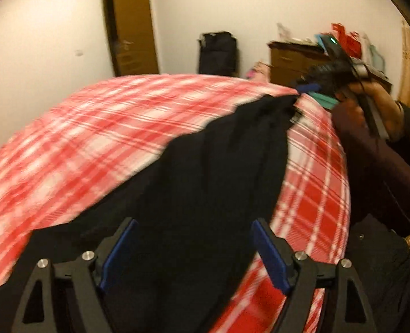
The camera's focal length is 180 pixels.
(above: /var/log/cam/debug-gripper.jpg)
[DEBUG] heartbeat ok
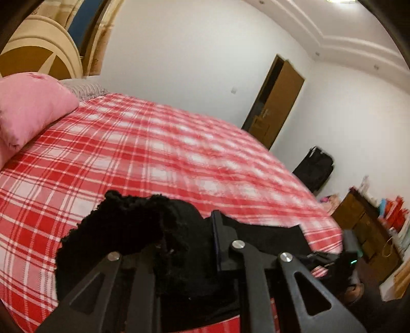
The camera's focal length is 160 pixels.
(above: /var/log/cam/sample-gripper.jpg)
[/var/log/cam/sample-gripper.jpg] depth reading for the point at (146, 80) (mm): 1764
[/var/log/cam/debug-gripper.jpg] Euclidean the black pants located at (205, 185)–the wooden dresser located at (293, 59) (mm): 1533
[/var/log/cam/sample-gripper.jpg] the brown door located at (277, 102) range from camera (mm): 2288
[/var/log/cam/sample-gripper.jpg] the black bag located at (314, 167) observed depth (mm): 1967
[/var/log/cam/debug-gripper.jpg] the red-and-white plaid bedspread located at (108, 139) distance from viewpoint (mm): 341
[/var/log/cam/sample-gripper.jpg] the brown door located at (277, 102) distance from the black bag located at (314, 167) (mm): 1251
